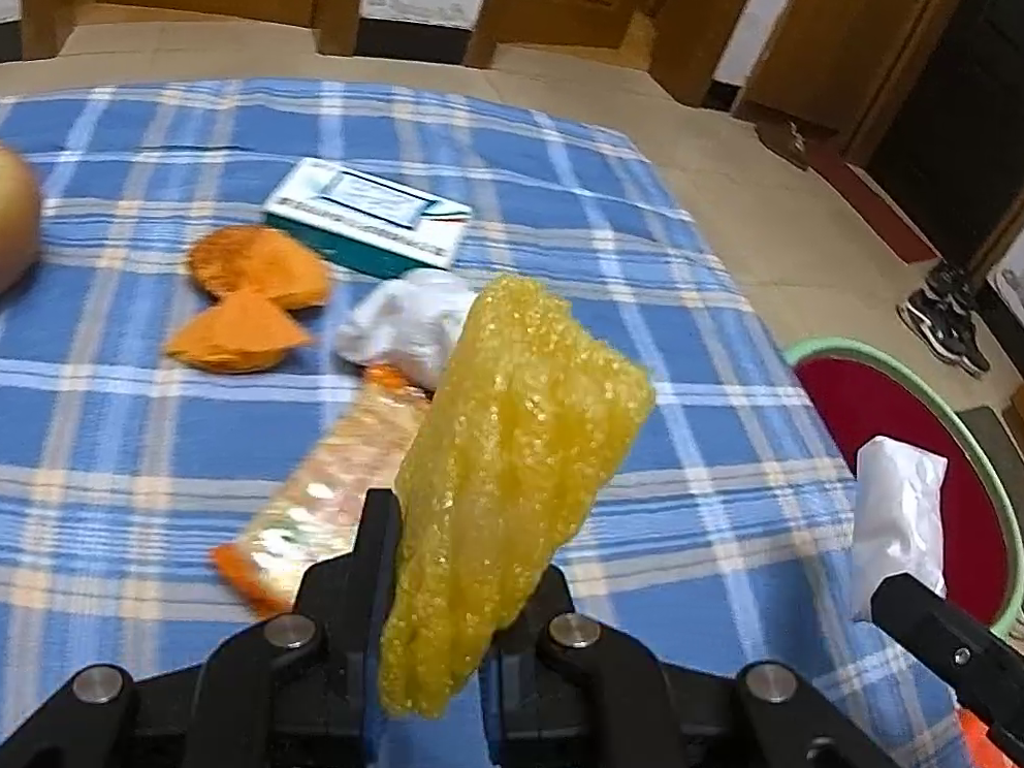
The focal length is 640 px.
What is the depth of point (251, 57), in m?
1.610
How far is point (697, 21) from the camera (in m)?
2.054
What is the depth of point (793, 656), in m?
0.203
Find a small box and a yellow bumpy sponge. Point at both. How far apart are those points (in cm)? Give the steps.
Small box: at (372, 224), depth ≈ 28.4 cm
Yellow bumpy sponge: at (538, 411), depth ≈ 8.1 cm
Gap across the image ≈ 7.7 cm
Depth gap = 28.4 − 8.1 = 20.3 cm
Distance = √(gap across the image² + depth gap²) = √(7.7² + 20.3²) = 21.7 cm
